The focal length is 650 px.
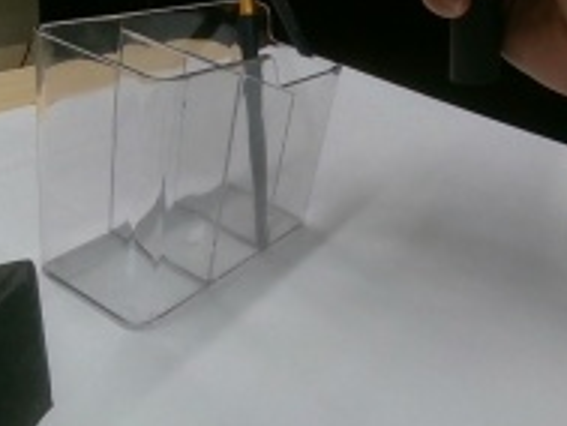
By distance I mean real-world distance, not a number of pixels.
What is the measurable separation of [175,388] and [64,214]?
79 millimetres

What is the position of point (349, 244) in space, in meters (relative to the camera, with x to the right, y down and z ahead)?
(0.034, 0.016, 0.334)

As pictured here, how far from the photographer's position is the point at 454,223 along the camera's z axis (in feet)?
1.23

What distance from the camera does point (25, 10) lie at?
5.840 feet

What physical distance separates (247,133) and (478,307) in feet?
0.46

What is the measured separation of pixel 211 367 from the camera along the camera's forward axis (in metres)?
0.24

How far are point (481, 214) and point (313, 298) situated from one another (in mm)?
151

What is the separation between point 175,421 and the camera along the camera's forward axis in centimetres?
21.4

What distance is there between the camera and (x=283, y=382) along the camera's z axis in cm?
23.9

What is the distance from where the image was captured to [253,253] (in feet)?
1.00

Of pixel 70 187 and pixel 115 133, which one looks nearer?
pixel 115 133

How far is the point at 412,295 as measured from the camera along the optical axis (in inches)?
11.97

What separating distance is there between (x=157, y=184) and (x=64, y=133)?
0.131ft

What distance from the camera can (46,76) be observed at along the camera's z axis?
0.736 feet

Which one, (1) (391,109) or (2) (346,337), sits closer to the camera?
(2) (346,337)

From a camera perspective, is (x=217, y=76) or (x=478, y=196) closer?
(x=217, y=76)

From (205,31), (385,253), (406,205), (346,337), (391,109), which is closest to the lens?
(346,337)

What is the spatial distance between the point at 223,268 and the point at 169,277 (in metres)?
0.04

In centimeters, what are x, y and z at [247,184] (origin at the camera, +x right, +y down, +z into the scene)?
(-1.5, -1.1, 27.0)

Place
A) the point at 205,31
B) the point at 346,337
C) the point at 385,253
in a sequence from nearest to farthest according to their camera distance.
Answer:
the point at 346,337 < the point at 205,31 < the point at 385,253

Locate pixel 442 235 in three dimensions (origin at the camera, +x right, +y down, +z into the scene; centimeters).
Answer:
(8.8, 1.3, 35.9)

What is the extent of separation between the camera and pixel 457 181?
0.43 m

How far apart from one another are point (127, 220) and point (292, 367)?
0.272 ft
